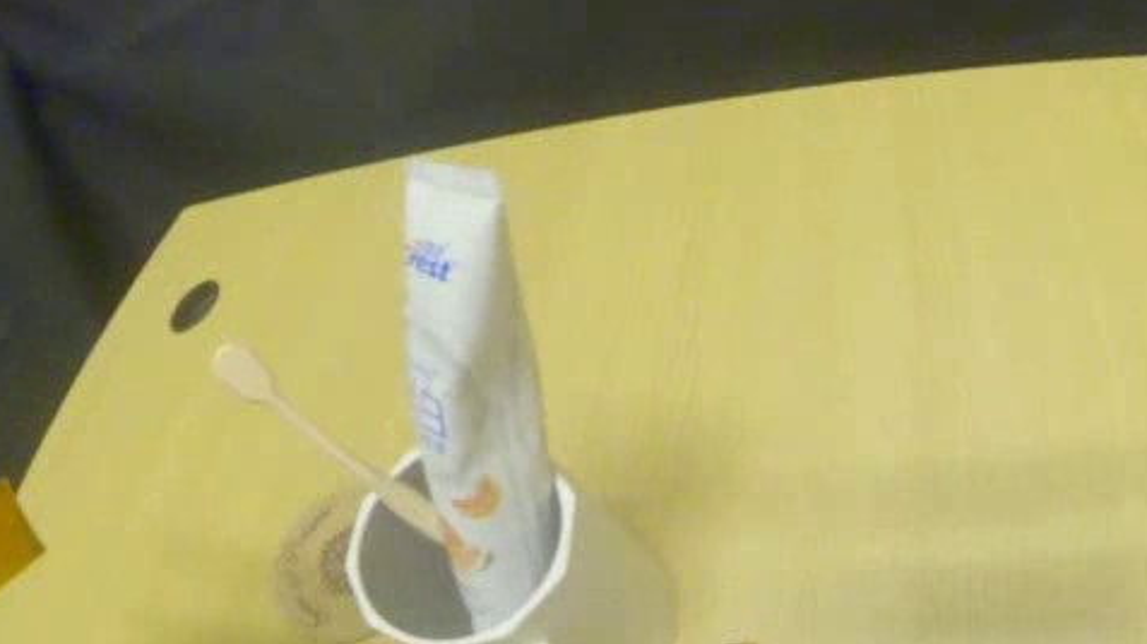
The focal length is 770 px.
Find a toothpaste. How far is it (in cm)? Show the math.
Location: (477, 409)
Edges: (411, 401), (536, 379)
Apparent span = √((536 - 411)² + (401 - 379)²) = 127 px
Actual span ≈ 3.3 cm
Depth = focal length · actual span / apparent span = 770 · 3.3 / 127 = 20.0 cm
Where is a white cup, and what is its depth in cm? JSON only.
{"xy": [595, 609], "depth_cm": 21.6}
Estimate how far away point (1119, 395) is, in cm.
27.6
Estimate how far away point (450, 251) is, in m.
0.17
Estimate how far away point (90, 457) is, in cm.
46.0
